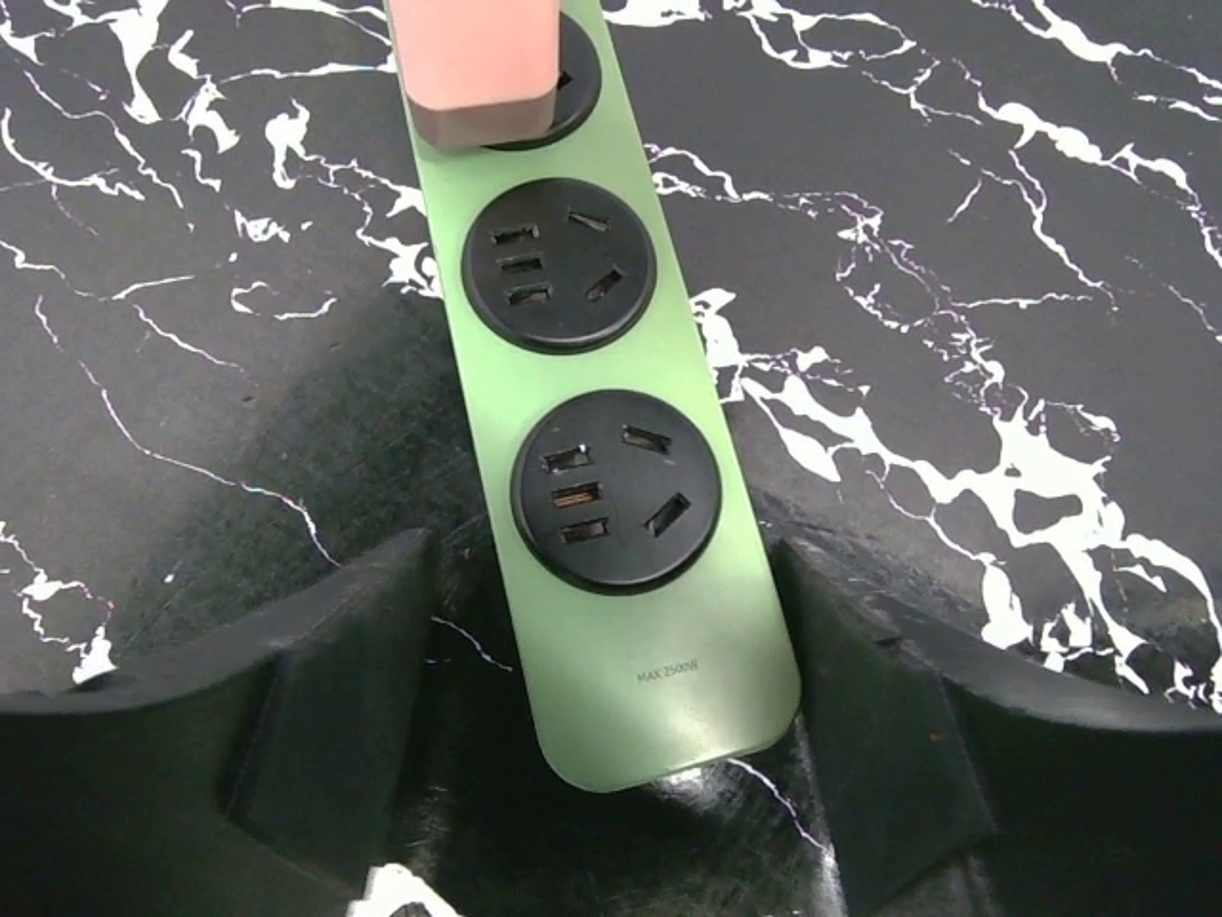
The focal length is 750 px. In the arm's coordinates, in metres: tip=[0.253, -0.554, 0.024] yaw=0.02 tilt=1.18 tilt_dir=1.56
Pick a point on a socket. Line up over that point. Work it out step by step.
Socket: at (617, 478)
Going straight down, the gripper lands at: (604, 562)
Offset right in the image ≈ 0.000 m
Offset up in the image ≈ 0.010 m
Image right, in the arm's axes = (cos(yaw), sin(yaw)) = (cos(0.02), sin(0.02)) = (1.000, 0.020)
Image up, in the arm's axes = (-sin(yaw), cos(yaw)) = (-0.020, 1.000)
Move = offset right · image right + offset up · image up = 0.000 · (1.000, 0.020) + 0.010 · (-0.020, 1.000) = (0.000, 0.010) m
Goal = tip + move = (0.253, -0.554) + (0.000, 0.010) = (0.253, -0.544) m
Distance to move = √(0.000² + 0.010²) = 0.010 m
Lined up before moving (within 0.02 m)? 0.010 < 0.02, so yes
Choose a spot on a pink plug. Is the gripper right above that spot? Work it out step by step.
Pink plug: at (478, 58)
Going straight down, the gripper lands at: (604, 562)
Offset right in the image ≈ -0.026 m
Offset up in the image ≈ 0.074 m
Image right, in the arm's axes = (cos(yaw), sin(yaw)) = (cos(0.02), sin(0.02)) = (1.000, 0.020)
Image up, in the arm's axes = (-sin(yaw), cos(yaw)) = (-0.020, 1.000)
Move = offset right · image right + offset up · image up = -0.026 · (1.000, 0.020) + 0.074 · (-0.020, 1.000) = (-0.027, 0.073) m
Goal = tip + move = (0.253, -0.554) + (-0.027, 0.073) = (0.226, -0.481) m
Distance to move = √((-0.027)² + 0.073²) = 0.078 m
Lined up (within 0.02 m)? 0.078 ≥ 0.02, so no
